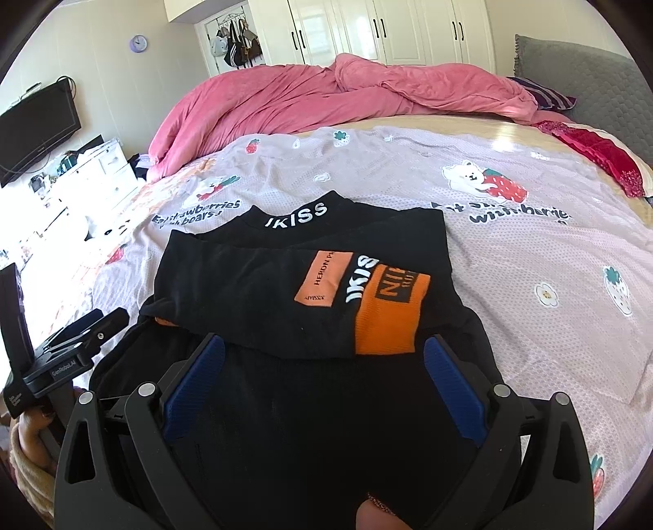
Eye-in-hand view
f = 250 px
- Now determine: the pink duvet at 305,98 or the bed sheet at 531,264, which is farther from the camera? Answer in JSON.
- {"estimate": "pink duvet"}
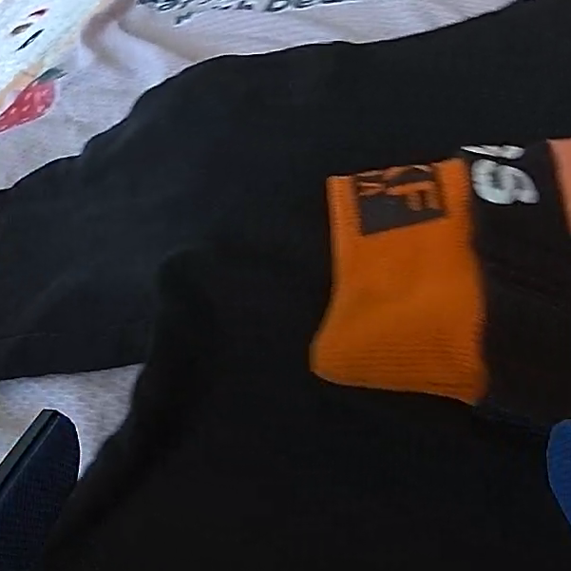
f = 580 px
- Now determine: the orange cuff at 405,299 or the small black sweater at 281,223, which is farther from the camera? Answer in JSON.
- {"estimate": "small black sweater"}
